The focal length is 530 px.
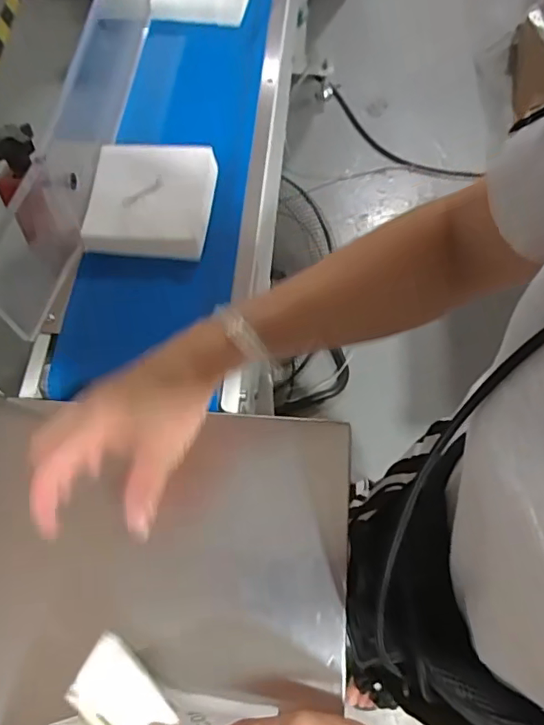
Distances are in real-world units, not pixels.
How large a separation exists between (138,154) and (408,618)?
19.23 inches

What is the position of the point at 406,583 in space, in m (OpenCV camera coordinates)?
(0.099, 0.164, 0.389)

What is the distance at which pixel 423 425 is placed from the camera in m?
1.364

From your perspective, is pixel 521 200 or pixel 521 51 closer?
pixel 521 200

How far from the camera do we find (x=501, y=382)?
24.8 centimetres

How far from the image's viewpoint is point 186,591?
1.338 ft

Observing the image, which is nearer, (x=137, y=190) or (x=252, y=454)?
(x=252, y=454)

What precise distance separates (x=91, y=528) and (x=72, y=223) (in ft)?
0.959

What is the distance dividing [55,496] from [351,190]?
1.439m

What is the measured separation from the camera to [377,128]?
1.872 meters

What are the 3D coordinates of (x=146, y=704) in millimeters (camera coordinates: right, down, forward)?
(-66, 179, 271)

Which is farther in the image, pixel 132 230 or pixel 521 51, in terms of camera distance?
pixel 521 51

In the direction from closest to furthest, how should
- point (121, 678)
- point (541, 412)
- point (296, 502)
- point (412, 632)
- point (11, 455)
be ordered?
point (541, 412) < point (121, 678) < point (412, 632) < point (296, 502) < point (11, 455)

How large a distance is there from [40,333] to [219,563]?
268 millimetres

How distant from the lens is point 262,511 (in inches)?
16.74

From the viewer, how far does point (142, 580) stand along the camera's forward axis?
40.5 centimetres

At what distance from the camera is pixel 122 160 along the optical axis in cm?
54.3

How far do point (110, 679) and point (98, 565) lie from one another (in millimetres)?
135

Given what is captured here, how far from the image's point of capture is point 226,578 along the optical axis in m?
0.414

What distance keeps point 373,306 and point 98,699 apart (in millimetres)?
290

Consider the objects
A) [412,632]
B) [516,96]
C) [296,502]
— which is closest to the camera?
[412,632]

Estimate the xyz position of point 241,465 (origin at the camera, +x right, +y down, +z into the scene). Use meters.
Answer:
(-0.026, 0.085, 0.432)

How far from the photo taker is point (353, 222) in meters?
1.561
